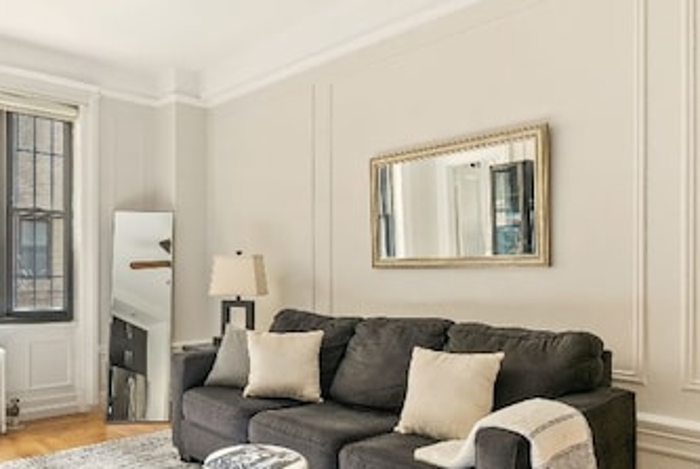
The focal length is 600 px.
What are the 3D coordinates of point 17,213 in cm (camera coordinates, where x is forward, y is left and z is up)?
(466, 271, 17)

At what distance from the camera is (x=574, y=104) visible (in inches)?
122

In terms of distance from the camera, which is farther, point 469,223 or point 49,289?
point 49,289

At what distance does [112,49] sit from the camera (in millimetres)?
4687

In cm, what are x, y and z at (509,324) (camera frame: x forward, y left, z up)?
(329, -83, -49)

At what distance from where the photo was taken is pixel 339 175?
13.8 ft

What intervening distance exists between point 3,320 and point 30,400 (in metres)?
0.67

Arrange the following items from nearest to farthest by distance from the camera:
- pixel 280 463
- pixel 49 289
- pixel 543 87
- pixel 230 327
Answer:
pixel 280 463
pixel 543 87
pixel 230 327
pixel 49 289

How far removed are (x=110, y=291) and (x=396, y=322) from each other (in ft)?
8.93

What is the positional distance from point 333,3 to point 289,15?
0.36 meters

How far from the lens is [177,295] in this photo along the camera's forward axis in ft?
16.8

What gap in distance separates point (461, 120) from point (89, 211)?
3095 mm

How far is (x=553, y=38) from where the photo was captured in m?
3.18

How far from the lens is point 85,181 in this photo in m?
4.83

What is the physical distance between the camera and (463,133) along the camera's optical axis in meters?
3.53

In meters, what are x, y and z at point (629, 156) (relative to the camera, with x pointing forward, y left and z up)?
(2.91, -1.25, 0.34)

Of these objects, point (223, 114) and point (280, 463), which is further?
point (223, 114)

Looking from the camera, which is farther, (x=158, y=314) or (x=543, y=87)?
(x=158, y=314)

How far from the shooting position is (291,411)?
119 inches

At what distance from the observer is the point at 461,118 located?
354cm

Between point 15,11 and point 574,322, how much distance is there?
3.95m

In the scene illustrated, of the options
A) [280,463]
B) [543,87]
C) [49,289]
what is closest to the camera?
[280,463]

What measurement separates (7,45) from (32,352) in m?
2.39
